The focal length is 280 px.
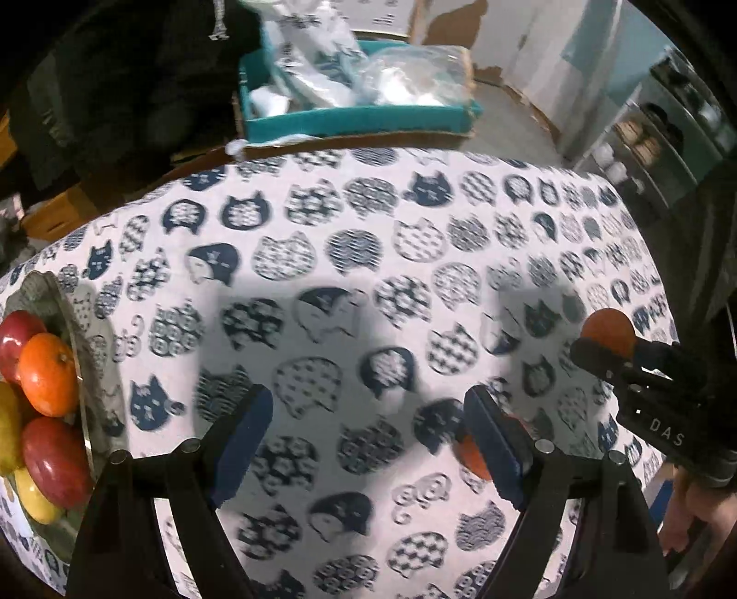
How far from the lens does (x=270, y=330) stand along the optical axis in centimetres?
16.7

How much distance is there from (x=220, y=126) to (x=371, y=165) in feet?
1.762

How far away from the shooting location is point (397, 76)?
305mm

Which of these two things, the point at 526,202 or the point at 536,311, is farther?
the point at 526,202

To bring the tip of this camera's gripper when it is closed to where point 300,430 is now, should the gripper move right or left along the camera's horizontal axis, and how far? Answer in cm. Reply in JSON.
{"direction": "left", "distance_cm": 3.8}

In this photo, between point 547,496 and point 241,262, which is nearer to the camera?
point 547,496

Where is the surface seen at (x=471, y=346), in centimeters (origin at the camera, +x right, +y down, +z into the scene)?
(7.6, 2.6, 19.5)

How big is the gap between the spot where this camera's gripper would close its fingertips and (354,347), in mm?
49

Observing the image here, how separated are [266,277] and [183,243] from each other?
6.7 cm

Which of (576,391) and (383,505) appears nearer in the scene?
(383,505)

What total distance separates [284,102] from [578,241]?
434 millimetres

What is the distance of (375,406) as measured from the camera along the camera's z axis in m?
0.169

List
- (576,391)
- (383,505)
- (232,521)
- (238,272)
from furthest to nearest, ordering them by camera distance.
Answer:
(576,391)
(238,272)
(383,505)
(232,521)

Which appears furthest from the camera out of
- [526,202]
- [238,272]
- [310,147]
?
[310,147]

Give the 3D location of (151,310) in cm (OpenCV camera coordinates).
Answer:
(-13.8, 0.0, 14.3)

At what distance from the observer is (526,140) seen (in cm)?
96.7

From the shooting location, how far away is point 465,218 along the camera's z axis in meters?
0.226

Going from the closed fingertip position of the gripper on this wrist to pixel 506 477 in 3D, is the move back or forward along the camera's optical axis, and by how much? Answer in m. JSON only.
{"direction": "back", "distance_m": 0.061}

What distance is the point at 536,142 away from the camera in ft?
3.231

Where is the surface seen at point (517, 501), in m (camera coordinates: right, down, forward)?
(0.044, 0.056, 0.060)

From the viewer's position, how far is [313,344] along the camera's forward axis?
17.2cm

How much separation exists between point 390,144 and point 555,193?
23.7cm

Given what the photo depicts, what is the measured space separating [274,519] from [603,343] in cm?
22.2

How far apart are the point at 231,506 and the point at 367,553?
0.088 m

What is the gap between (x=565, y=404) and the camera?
0.189m

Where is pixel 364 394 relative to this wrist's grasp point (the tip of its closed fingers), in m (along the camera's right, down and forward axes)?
(-0.001, 0.017, 0.039)

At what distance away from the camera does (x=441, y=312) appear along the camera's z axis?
0.200m
